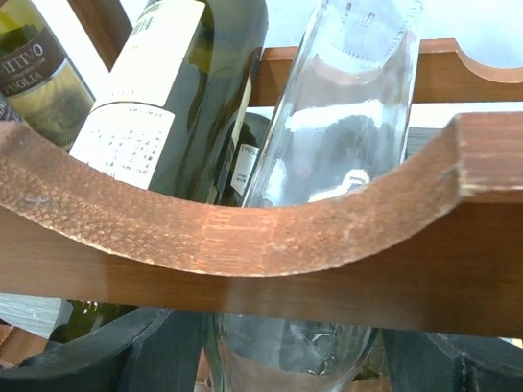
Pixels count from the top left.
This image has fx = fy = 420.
Operator: Seen from the wrist camera, if the arm fetches the bottle located at 158,129 and brings it back to the gripper's starting point, is the trip out a move to the left?
Options: no | yes
Robot: yes
Operator: With the camera turning rightward, would whatever is at the centre of the current view leave the shot later or earlier than the bottle located at 158,129?
Options: earlier | later
Robot: later
